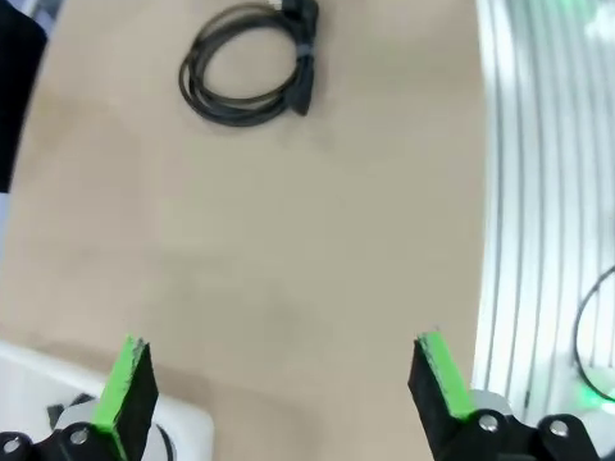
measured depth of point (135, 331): 18.9 inches.
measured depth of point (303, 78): 18.7 inches.
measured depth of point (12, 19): 26.5 inches.
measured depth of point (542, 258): 21.9 inches.
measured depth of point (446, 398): 4.2 inches.
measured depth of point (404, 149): 18.2 inches.
